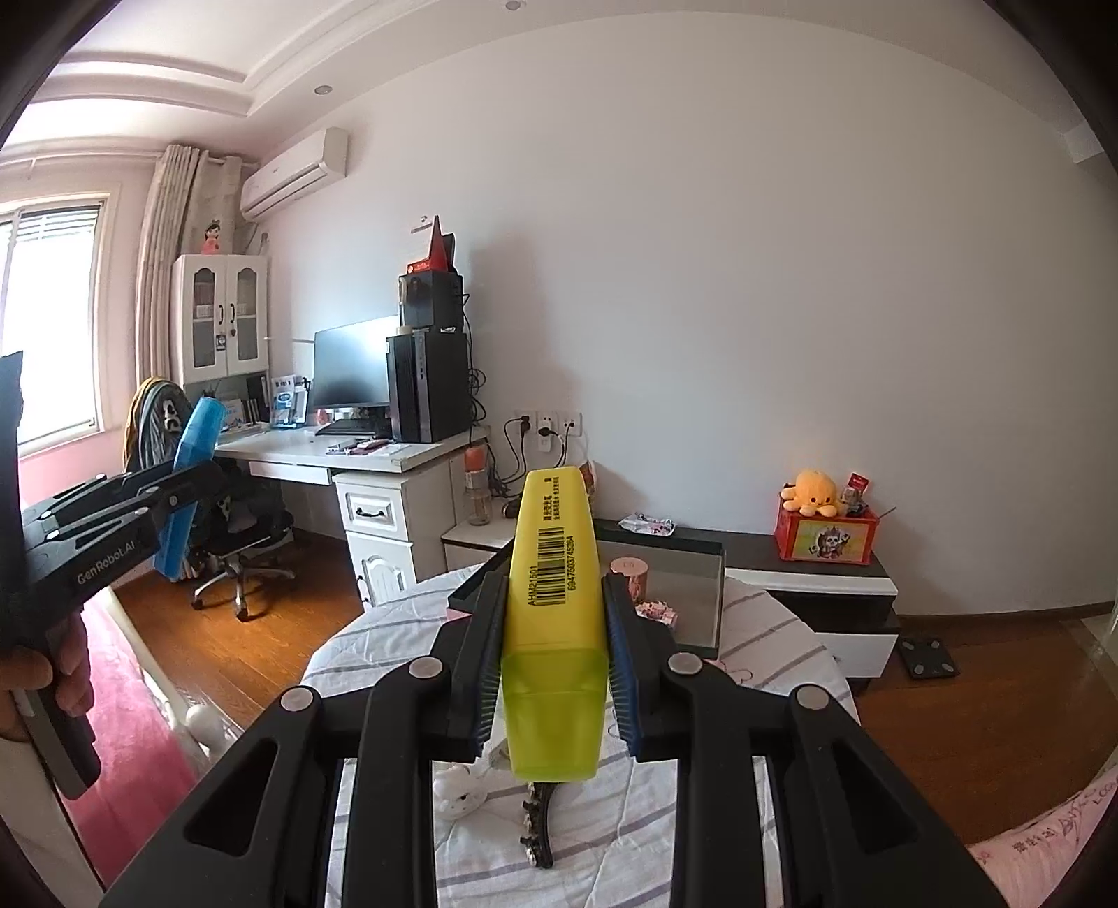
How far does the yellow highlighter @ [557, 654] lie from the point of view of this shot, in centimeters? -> Estimated at 9.1 cm.
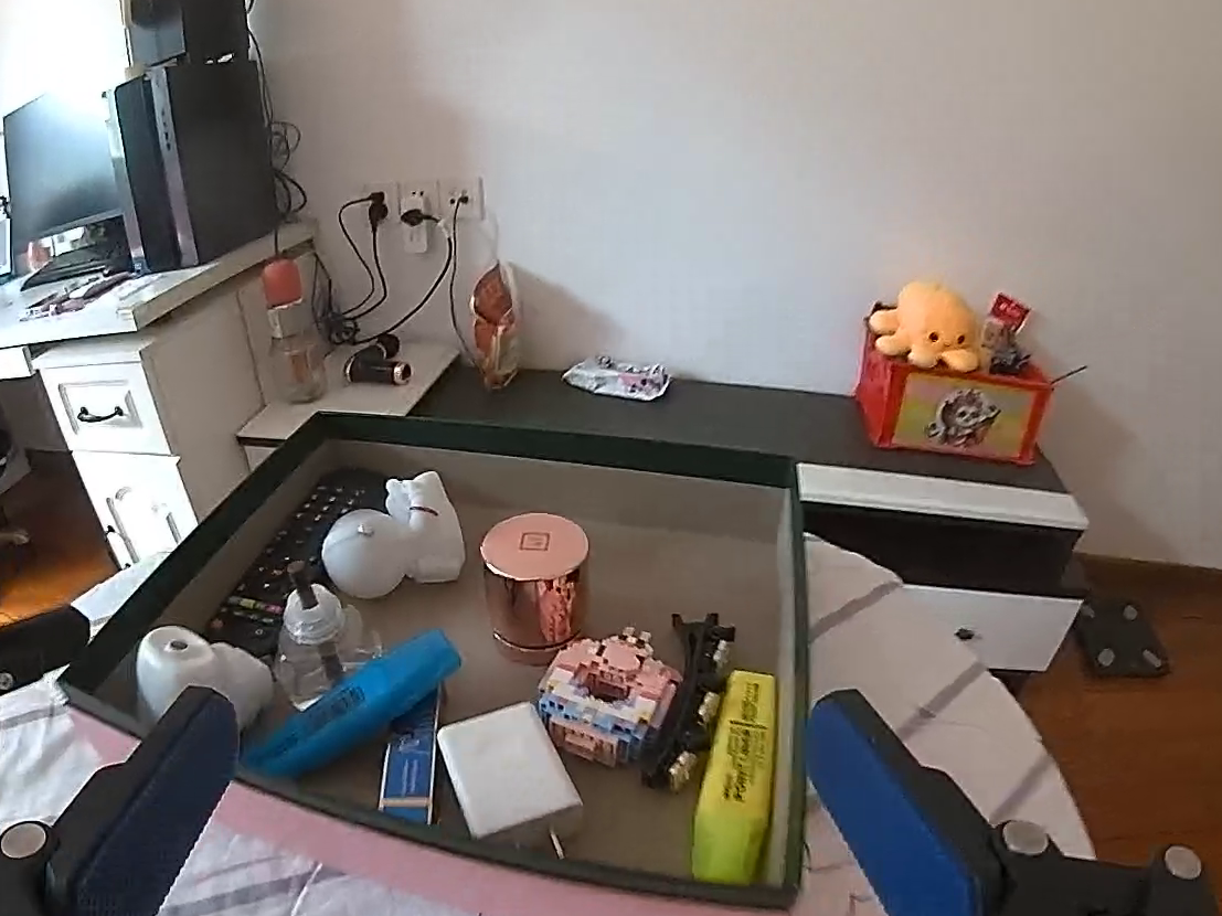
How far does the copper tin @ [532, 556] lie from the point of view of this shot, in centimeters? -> Estimated at 28.2 cm.
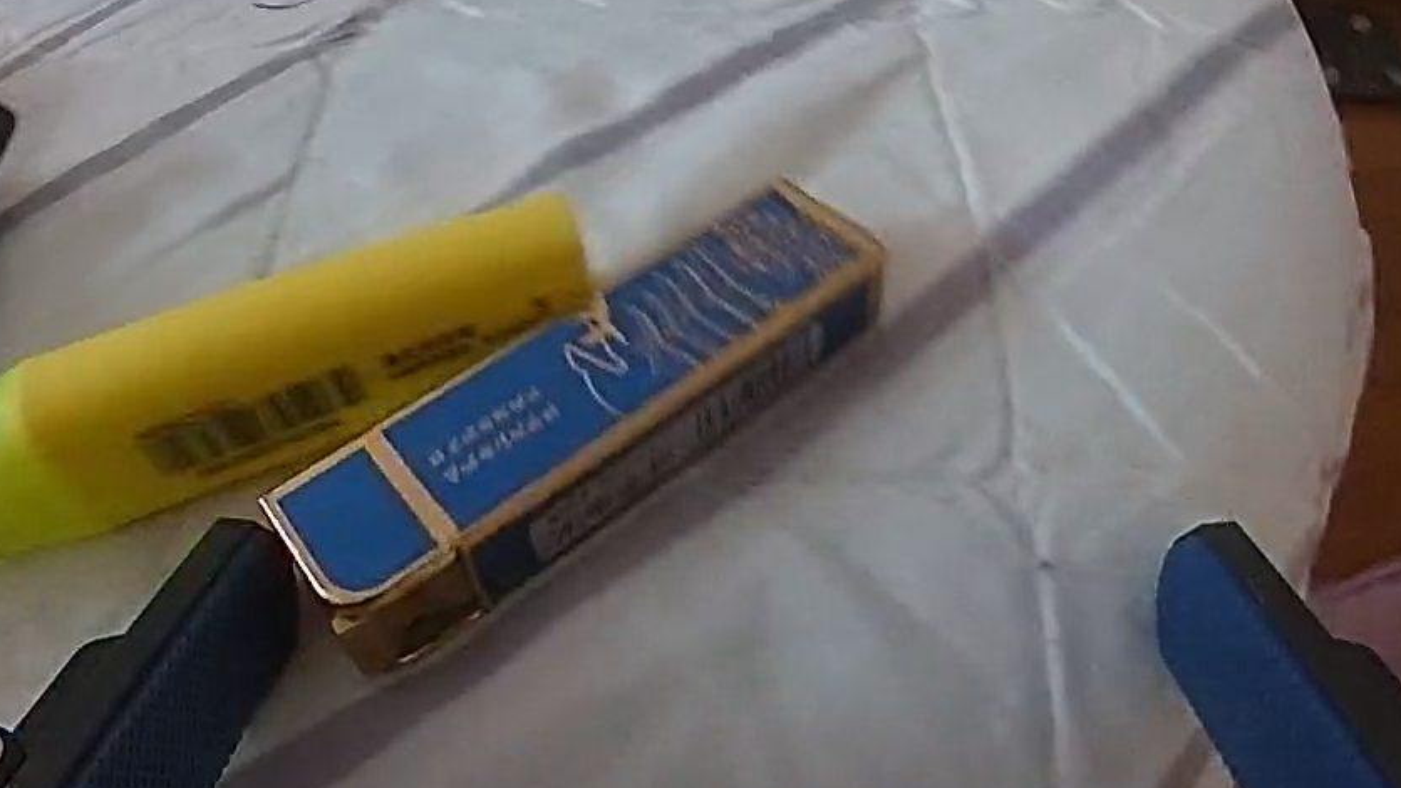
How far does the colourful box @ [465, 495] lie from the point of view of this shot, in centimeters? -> Estimated at 10.3 cm.
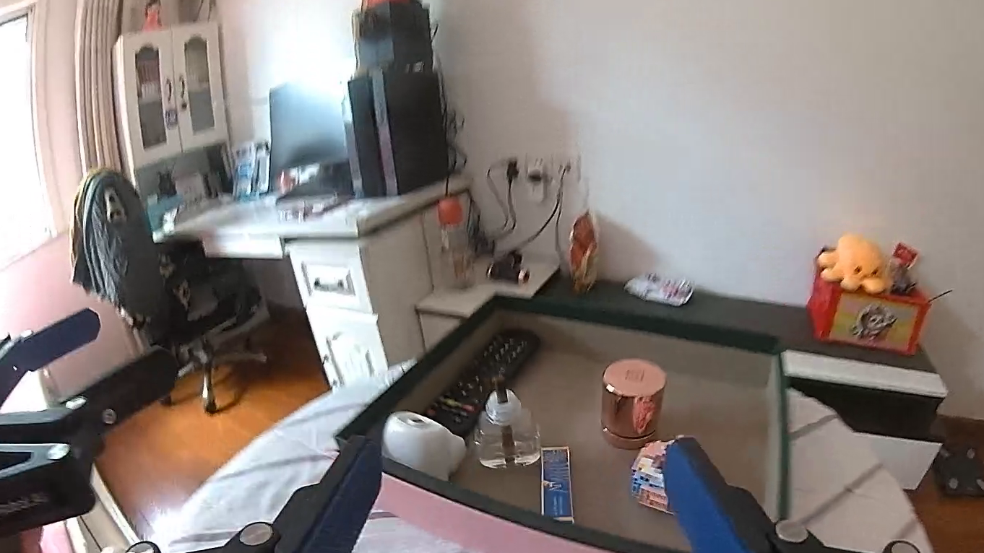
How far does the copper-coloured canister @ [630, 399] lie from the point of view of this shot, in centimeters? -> Estimated at 29.9 cm.
